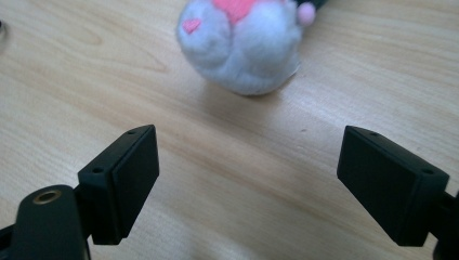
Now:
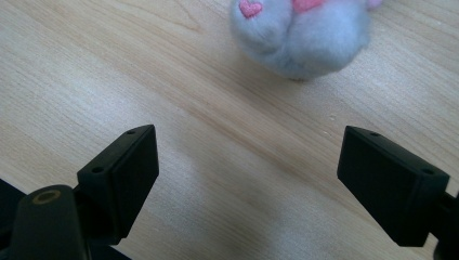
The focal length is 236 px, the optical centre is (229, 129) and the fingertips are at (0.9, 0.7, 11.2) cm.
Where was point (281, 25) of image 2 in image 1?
[221, 36]
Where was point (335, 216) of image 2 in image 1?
[332, 242]
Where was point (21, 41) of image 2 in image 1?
[3, 102]
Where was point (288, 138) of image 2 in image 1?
[262, 158]
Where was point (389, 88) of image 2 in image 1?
[352, 96]
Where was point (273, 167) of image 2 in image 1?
[252, 192]
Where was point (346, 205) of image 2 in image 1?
[342, 225]
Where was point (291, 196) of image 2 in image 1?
[278, 223]
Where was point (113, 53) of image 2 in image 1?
[86, 100]
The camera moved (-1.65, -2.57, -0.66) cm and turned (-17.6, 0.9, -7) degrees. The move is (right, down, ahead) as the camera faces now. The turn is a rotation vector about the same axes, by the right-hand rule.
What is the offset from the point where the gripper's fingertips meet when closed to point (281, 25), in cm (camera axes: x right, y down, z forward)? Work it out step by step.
Match in image 1: (221, 36)
Lens distortion: small
With the camera's turn undone = (221, 36) rotated by (17.6, -0.9, 7) degrees = (234, -63)
Disparity in y = -63 − 25 = -88 px
Pixels from centre = -63 − 129 = -192 px
Depth = (focal length × move down − pixels from centre × move ahead) / disparity = (236 × (-2.57) − (-192) × (-0.66)) / (-88) = (-606.52 − 126.72) / (-88) = -733.24 / (-88) = 8.3 cm
Right of the camera = (x − centre x) × depth / focal length = (281 − 229) × 8.3 / 236 = 1.8 cm
Down from the camera = (y − centre y) × depth / focal length = (25 − 129) × 8.3 / 236 = -3.7 cm
Offset = (right, down, depth) − fingertips = (1.8, -3.7, 8.3) − (0.9, 0.7, 11.2) = (0.9, -4.4, -2.9) cm
Would closing now pinch that exact spot? no
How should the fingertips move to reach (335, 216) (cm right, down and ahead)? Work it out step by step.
Match in image 1: (332, 242)
Lens distortion: small
With the camera's turn undone = (332, 242) rotated by (17.6, -0.9, 7) degrees = (309, 172)
Disparity in y = 172 − 216 = -44 px
Pixels from centre = 172 − 129 = 43 px
Depth = (focal length × move down − pixels from centre × move ahead) / disparity = (236 × (-2.57) − 43 × (-0.66)) / (-44) = (-606.52 − (-28.38)) / (-44) = -578.14 / (-44) = 13.1 cm
Right of the camera = (x − centre x) × depth / focal length = (335 − 229) × 13.1 / 236 = 5.9 cm
Down from the camera = (y − centre y) × depth / focal length = (216 − 129) × 13.1 / 236 = 4.8 cm
Offset = (right, down, depth) − fingertips = (5.9, 4.8, 13.1) − (0.9, 0.7, 11.2) = (5.0, 4.1, 1.9) cm
Would closing now pinch that exact spot? no
